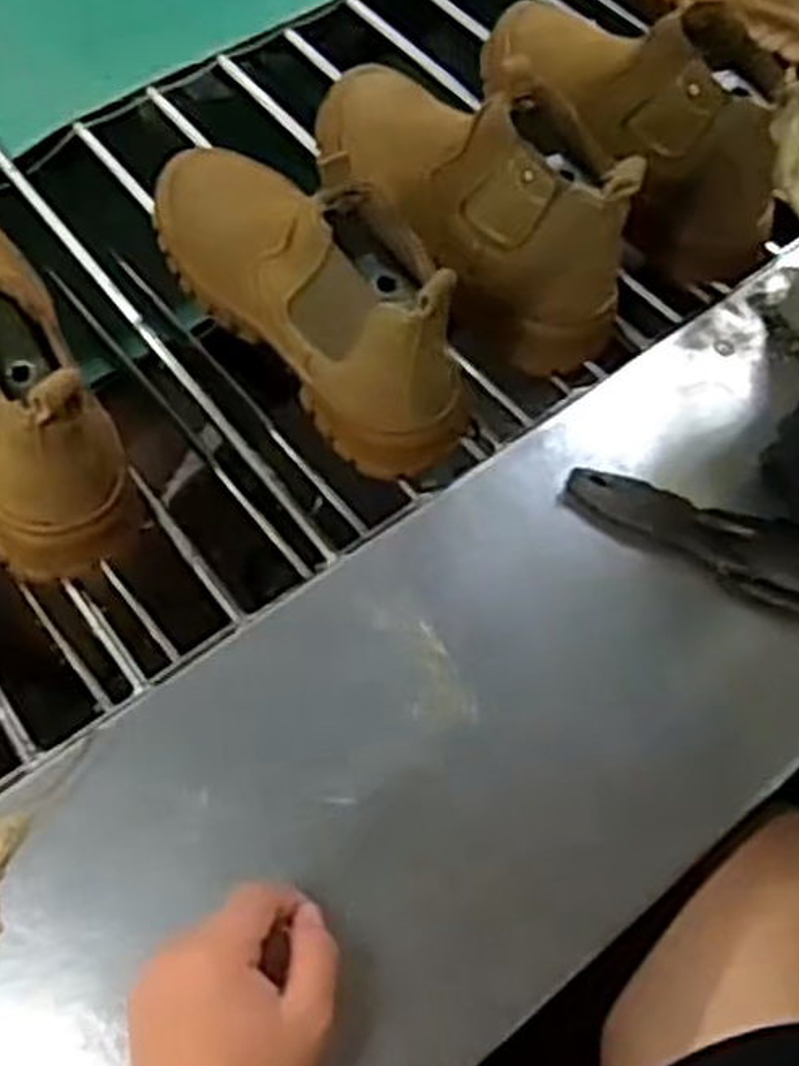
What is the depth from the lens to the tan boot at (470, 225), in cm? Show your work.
Edge pixels: (315, 138), (621, 275)
Physical size across the view ≈ 23.3 cm
Apparent size = √((621 - 315)² + (275 - 138)²) = 335 px
Focal length ≈ 1140 px
Distance = focal length · physical size / apparent size = 1140 · 23.3 / 335 = 79.3 cm
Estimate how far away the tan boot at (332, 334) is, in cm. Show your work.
Edge pixels: (177, 154), (454, 455)
Physical size across the view ≈ 26.4 cm
Apparent size = √((454 - 177)² + (455 - 154)²) = 409 px
Distance = focal length · physical size / apparent size = 1140 · 26.4 / 409 = 73.6 cm
